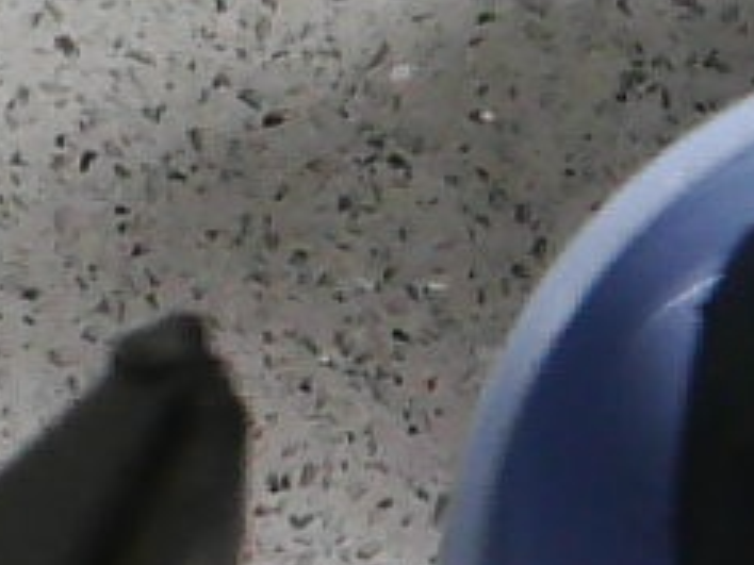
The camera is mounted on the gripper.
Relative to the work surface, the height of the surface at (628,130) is 0.000 meters.
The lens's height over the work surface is 0.210 meters.
